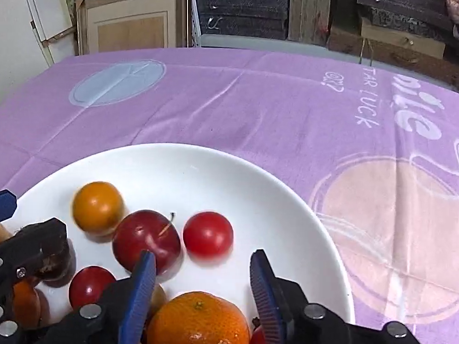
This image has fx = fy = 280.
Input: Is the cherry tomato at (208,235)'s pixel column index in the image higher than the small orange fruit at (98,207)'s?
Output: yes
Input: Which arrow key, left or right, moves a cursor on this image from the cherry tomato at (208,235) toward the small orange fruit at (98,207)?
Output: left
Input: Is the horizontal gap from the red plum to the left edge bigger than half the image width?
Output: no
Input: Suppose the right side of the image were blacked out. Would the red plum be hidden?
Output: no
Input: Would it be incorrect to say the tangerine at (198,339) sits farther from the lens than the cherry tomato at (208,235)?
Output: yes
